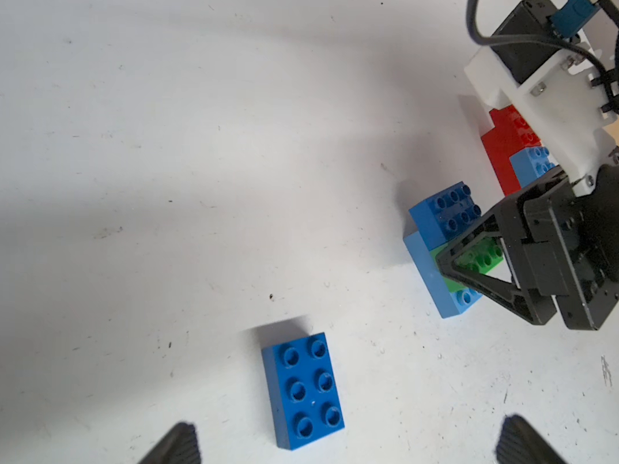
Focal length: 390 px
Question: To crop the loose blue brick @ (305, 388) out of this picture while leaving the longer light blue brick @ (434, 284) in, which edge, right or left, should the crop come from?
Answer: Left.

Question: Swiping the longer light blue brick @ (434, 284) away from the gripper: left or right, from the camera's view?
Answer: Right.

